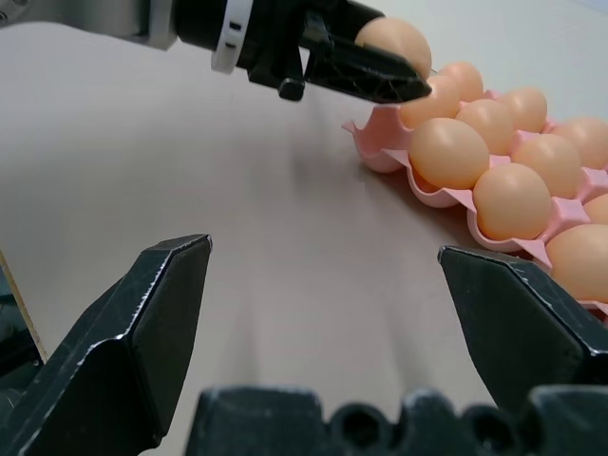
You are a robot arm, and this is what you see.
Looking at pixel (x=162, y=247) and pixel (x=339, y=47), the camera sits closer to pixel (x=162, y=247).
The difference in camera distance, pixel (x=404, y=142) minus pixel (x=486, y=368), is 18 cm.
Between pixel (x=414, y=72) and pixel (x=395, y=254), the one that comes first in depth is pixel (x=414, y=72).
